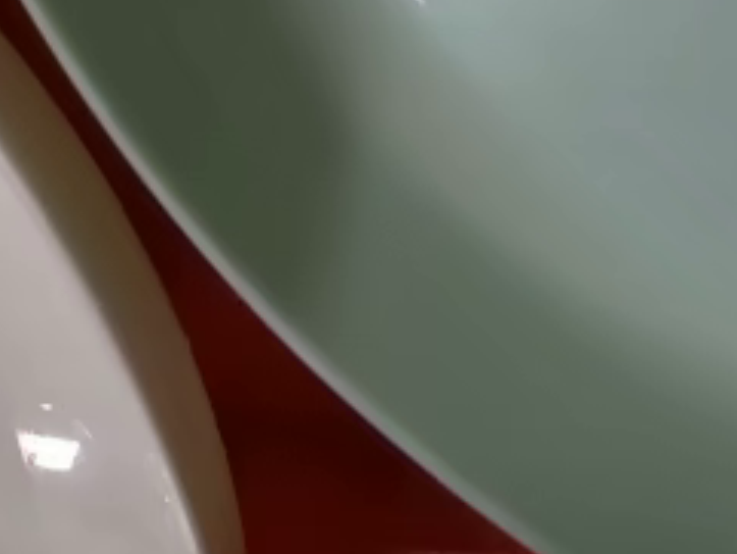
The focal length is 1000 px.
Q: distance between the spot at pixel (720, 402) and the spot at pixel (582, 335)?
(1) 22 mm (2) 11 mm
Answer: 2
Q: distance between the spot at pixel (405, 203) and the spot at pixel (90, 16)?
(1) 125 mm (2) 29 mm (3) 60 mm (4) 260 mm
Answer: 2
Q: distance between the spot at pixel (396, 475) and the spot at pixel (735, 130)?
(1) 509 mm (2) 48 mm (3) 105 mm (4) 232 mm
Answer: 2
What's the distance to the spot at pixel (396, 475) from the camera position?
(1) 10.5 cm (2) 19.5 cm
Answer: 1
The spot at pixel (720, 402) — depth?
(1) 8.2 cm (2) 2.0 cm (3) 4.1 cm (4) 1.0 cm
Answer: 1
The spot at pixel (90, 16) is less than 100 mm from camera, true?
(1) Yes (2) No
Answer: 1
